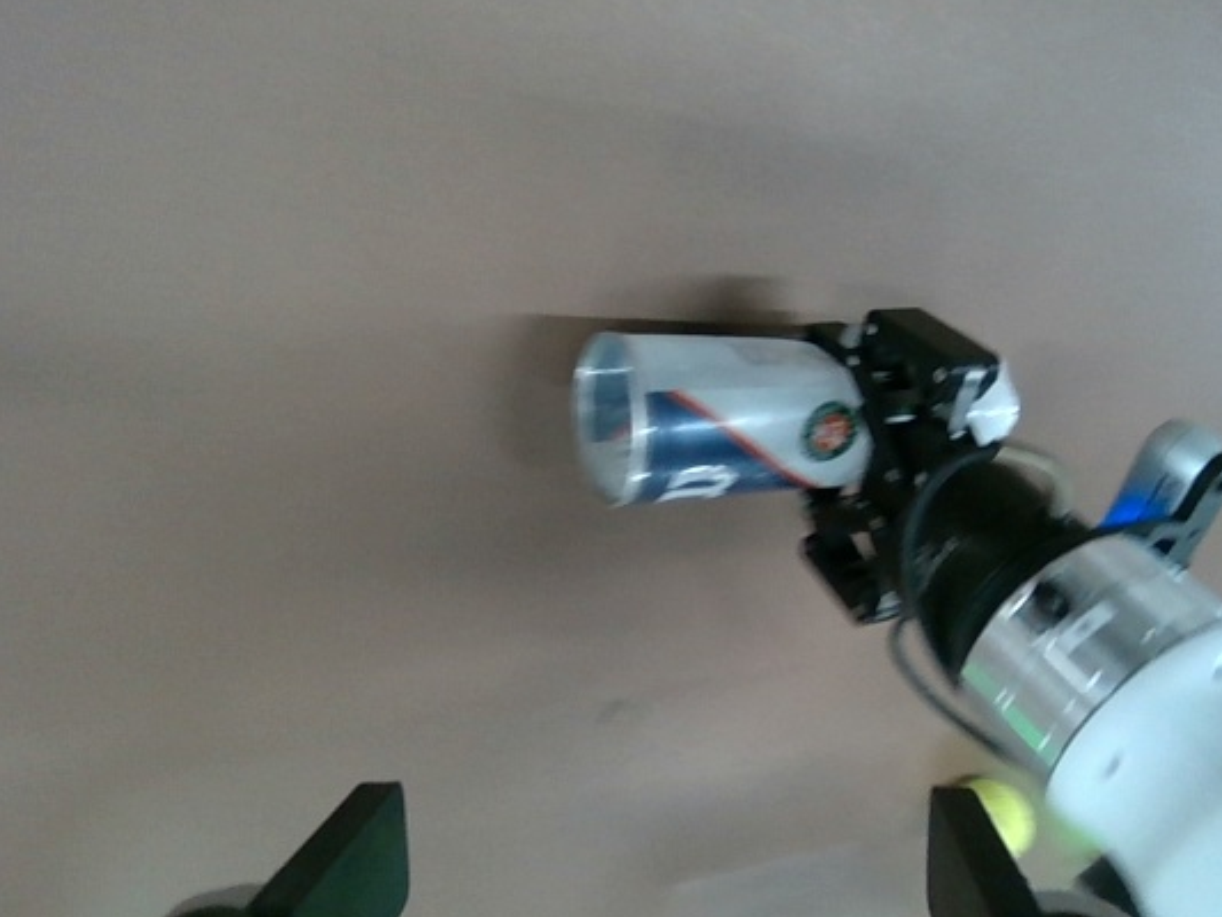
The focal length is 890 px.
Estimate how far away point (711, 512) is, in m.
0.492
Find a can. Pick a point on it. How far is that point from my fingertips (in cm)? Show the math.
Where the fingertips would meet: pixel (666, 836), depth ~ 16.4 cm
Can: pixel (682, 416), depth ~ 34.6 cm
Ahead = object depth - fingertip depth = 34.6 - 16.4 = 18.2 cm
Right of the fingertips ~ -0.5 cm
Down from the fingertips ~ -9.5 cm
Total distance = sqrt(ahead**2 + right**2 + down**2) = sqrt(18.2**2 + (-0.5)**2 + (-9.5)**2) = 20.5 cm
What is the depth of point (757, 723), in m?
0.596
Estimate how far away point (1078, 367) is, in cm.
55.5
